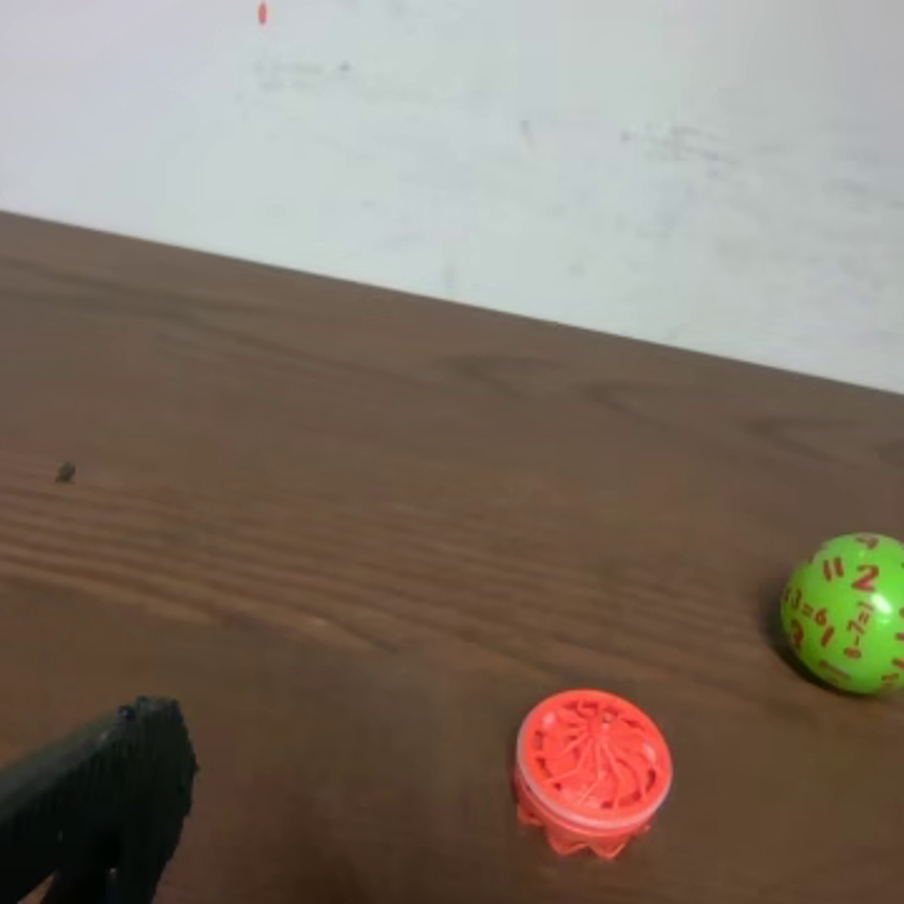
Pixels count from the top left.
Operator: Poking the green numbered ball so it drifts away from the orange toy: right or left side, as the camera sees it?
(A) right (B) left
Robot: (B) left
Operator: If I put my fingers on the left side of the green numbered ball, from the camera's view, are they between the green numbered ball and the orange toy?
(A) no (B) yes
Robot: (B) yes
Operator: Ranked by vertical place in the image, with rank 1 nearest the top edge, which of the green numbered ball or the orange toy has the higher-numbered rank?
(A) the green numbered ball (B) the orange toy
Robot: (B) the orange toy
